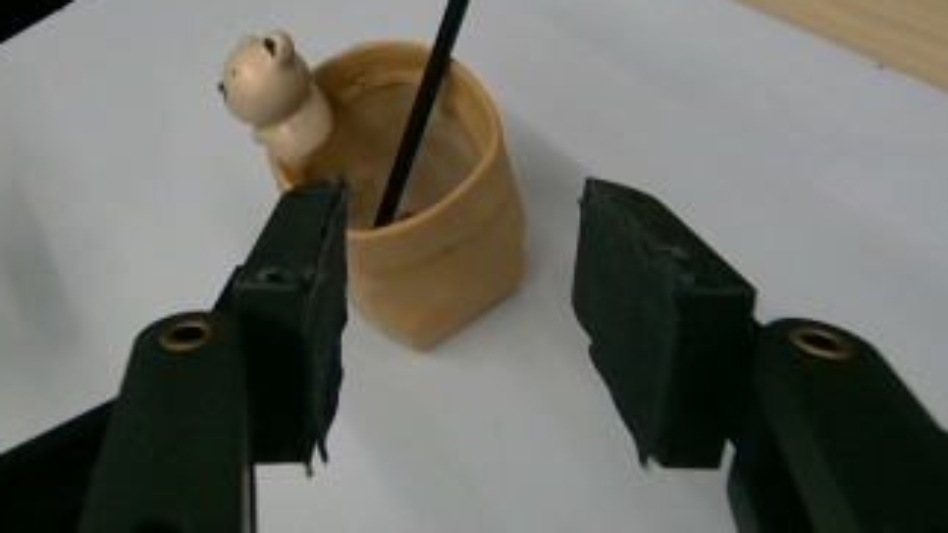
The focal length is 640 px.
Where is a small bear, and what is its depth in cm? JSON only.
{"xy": [272, 98], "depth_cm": 18.3}
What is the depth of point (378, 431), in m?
0.210
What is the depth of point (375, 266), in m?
0.176
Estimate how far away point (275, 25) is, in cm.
36.5
